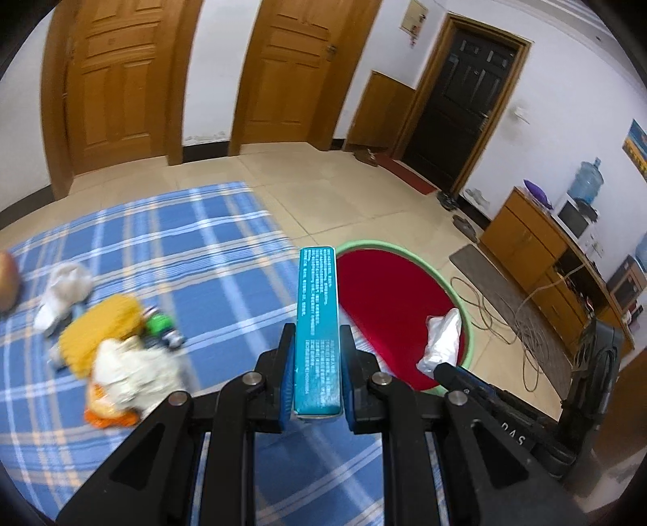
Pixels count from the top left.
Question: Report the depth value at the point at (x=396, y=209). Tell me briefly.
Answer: The point at (x=396, y=209) is at a depth of 168.9 cm.

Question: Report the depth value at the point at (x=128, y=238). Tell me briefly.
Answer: The point at (x=128, y=238) is at a depth of 23.3 cm.

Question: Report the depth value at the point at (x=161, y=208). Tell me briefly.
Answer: The point at (x=161, y=208) is at a depth of 28.2 cm.

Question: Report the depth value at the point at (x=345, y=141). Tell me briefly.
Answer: The point at (x=345, y=141) is at a depth of 219.3 cm.

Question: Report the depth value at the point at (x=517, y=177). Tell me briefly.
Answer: The point at (x=517, y=177) is at a depth of 158.3 cm.

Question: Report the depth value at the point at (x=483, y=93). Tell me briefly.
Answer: The point at (x=483, y=93) is at a depth of 160.4 cm.

